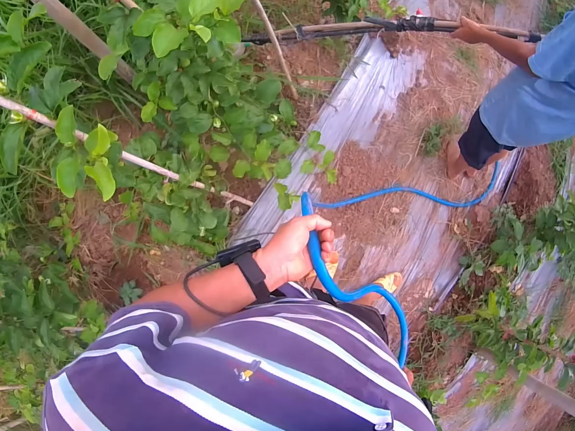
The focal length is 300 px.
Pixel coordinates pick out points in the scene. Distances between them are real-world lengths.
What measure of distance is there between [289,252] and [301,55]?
1.127 meters

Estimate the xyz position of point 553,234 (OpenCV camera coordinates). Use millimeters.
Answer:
(1149, 129, 921)

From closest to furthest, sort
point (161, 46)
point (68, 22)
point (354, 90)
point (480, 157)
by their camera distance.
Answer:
point (161, 46), point (68, 22), point (480, 157), point (354, 90)

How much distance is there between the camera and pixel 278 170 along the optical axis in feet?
3.601

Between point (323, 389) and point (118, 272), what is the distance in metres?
1.289

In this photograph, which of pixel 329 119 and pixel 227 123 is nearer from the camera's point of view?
pixel 227 123

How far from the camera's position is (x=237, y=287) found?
40.6 centimetres

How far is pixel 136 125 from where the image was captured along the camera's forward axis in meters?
1.122

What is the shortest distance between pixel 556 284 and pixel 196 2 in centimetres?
228.7

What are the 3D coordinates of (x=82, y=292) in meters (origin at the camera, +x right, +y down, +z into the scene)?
(-0.980, 0.404, 1.177)

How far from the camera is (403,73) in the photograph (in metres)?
1.305

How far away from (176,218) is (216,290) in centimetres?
59.5

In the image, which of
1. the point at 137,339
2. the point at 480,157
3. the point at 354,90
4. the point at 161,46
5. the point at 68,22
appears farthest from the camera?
the point at 354,90

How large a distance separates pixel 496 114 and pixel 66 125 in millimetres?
1114

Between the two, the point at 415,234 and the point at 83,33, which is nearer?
the point at 83,33

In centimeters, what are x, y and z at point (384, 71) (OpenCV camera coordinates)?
(48.4, -70.1, 130.5)

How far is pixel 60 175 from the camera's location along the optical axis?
1.402ft

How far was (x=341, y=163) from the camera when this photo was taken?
1.283m

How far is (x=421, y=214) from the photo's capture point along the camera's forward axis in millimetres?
1364

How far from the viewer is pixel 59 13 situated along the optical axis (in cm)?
48.6

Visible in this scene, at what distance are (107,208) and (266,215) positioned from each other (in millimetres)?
708

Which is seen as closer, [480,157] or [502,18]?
[480,157]

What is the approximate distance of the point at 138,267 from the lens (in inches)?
48.20
